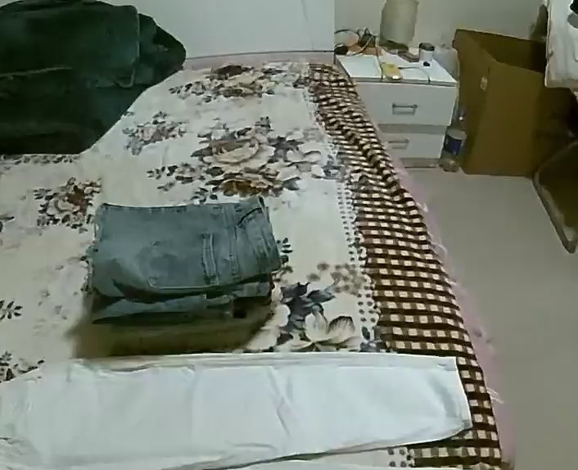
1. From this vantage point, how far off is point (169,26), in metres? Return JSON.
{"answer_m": 1.869}
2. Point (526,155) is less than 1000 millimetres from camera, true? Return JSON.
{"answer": false}
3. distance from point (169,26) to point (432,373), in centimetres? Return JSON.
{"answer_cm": 166.1}
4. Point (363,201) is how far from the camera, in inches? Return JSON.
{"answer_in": 46.6}
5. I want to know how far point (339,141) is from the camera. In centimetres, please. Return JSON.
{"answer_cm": 140.6}
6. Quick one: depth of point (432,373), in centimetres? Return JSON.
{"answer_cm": 81.6}
